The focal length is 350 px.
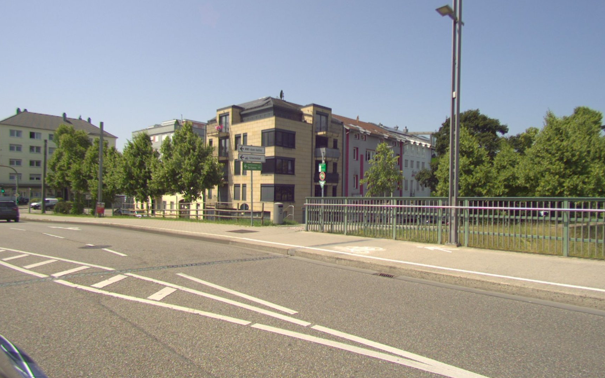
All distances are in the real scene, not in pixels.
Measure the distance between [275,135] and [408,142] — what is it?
24704 mm

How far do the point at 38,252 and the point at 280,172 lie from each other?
2626 cm

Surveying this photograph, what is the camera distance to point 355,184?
43.9 metres

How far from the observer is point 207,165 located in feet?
79.5

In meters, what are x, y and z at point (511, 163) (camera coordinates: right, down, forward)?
(20.07, -2.41, 33.74)

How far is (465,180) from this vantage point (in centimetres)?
2840

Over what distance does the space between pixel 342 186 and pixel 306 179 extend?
20.0 ft

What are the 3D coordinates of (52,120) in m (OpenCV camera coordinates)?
(-56.67, -15.11, 79.36)

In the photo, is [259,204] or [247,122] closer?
[259,204]

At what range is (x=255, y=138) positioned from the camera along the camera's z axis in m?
36.3

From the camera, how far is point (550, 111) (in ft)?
84.7

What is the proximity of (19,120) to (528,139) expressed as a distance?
300ft

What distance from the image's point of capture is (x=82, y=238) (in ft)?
43.3

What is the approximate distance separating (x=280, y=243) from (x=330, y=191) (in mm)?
30152

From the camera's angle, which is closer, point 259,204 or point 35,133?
point 259,204

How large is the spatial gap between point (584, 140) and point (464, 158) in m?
9.97

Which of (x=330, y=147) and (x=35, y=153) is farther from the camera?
(x=35, y=153)

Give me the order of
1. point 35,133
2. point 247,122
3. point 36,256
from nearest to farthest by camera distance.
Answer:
1. point 36,256
2. point 247,122
3. point 35,133

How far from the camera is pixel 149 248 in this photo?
10.4 m

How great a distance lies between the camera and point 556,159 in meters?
24.4

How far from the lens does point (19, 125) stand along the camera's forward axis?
235 feet

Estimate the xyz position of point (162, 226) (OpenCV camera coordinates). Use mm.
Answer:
(-7166, 1878, 17880)

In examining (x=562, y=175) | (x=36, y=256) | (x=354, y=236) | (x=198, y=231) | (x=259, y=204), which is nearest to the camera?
(x=36, y=256)
